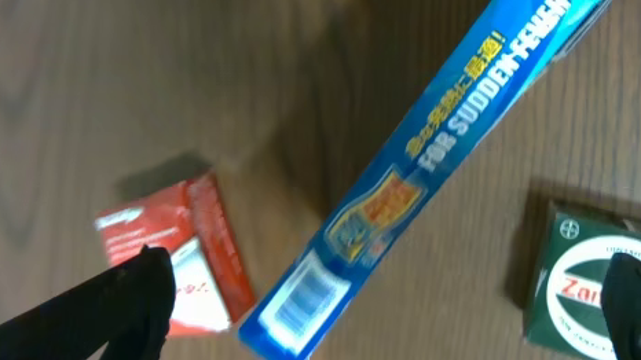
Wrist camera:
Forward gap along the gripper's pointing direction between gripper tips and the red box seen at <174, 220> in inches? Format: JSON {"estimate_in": 5.1}
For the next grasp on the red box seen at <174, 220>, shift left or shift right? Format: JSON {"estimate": "left"}
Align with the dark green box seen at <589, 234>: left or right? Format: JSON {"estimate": "right"}
